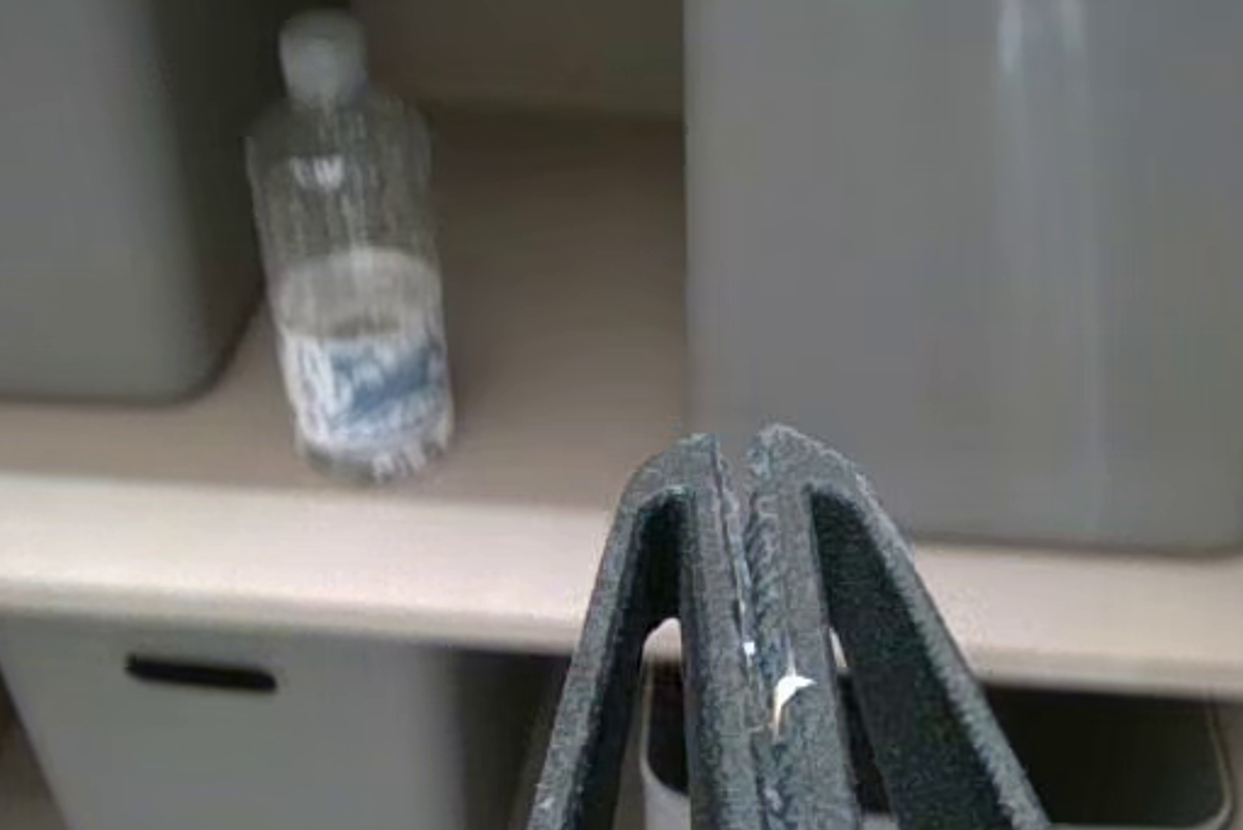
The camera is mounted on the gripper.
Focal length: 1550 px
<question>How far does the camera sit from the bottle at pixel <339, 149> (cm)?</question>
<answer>About 57.1 centimetres</answer>
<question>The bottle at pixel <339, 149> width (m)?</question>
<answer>About 0.066 metres</answer>
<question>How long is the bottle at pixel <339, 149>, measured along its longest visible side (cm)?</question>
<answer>About 19.1 centimetres</answer>
